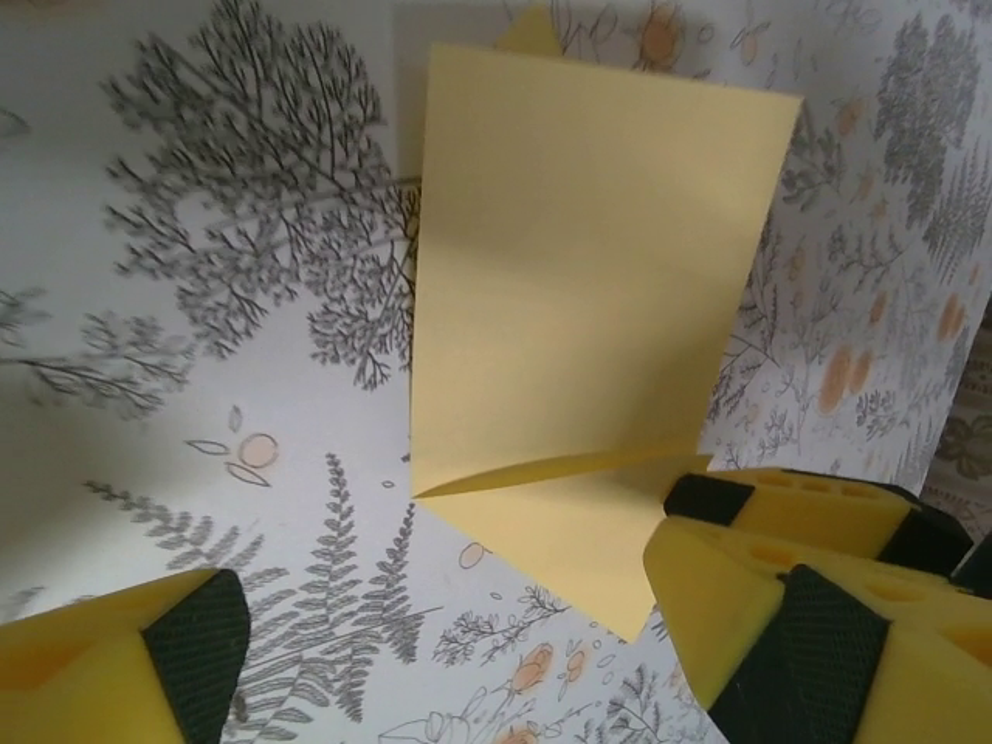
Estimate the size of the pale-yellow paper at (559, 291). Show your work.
Physical size ~ 12.7 cm
Opposite edges: (493, 551), (617, 69)
Apparent size = sqrt((617 - 493)**2 + (551 - 69)**2) = 498 px
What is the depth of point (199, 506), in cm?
11.3
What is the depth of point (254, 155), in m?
0.103
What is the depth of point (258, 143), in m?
0.103
